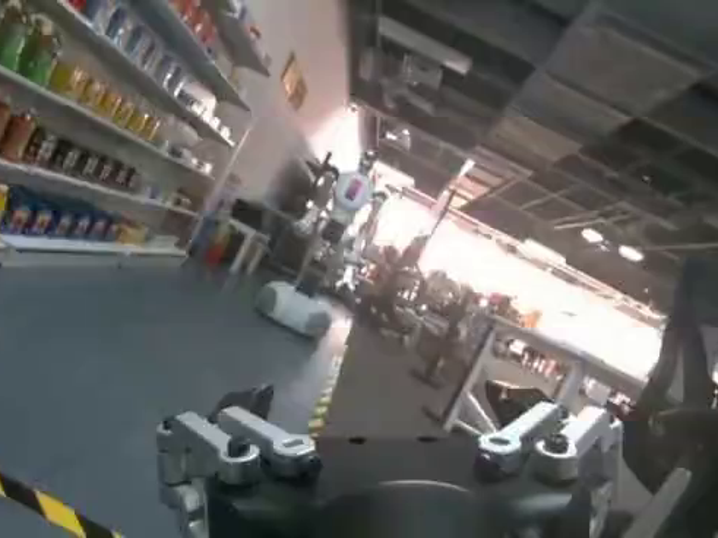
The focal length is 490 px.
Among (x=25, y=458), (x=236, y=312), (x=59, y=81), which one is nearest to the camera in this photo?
(x=25, y=458)

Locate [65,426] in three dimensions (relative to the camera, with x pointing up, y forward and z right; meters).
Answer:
(-0.411, 1.251, -0.770)

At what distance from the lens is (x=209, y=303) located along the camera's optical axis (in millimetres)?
3556

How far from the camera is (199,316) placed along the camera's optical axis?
3.030m

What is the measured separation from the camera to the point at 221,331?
2.952 meters

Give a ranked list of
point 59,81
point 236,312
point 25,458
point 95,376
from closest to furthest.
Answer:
1. point 25,458
2. point 95,376
3. point 59,81
4. point 236,312

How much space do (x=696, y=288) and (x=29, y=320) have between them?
2101mm

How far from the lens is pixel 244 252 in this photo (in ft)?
18.060

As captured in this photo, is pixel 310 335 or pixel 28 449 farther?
pixel 310 335

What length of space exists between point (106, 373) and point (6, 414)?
1.569 feet

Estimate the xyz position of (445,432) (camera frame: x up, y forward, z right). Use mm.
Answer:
(-1016, 2993, 538)

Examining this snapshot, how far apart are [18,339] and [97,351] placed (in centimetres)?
27.2

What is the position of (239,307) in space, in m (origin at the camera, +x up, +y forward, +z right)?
(-0.315, 3.918, -0.970)

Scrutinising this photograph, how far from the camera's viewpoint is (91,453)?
1.191 metres

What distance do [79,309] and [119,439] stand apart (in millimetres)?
1100

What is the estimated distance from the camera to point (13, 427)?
1155 millimetres

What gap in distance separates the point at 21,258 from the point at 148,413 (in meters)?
1.471

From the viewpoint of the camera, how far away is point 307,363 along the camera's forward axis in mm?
3132

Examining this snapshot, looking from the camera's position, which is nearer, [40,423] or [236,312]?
[40,423]

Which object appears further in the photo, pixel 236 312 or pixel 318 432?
pixel 236 312

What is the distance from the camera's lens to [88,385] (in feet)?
5.013

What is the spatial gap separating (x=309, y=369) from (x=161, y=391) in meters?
1.371

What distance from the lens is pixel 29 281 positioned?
2.238 m
